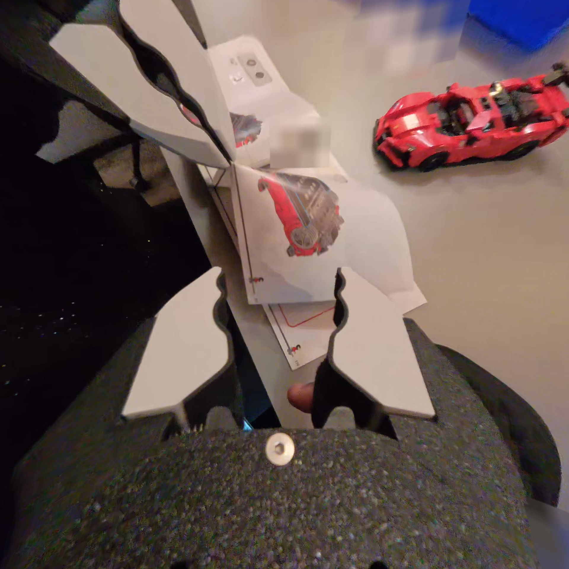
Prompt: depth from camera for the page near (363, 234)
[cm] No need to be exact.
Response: About 18 centimeters from the camera.

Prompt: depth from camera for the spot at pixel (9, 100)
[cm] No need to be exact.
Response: About 18 centimeters from the camera.

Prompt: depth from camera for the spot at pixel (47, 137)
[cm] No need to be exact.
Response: About 22 centimeters from the camera.

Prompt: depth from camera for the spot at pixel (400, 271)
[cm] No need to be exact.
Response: About 20 centimeters from the camera.

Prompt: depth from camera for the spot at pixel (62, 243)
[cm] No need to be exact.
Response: About 19 centimeters from the camera.

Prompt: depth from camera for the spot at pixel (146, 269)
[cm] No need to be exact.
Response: About 21 centimeters from the camera.

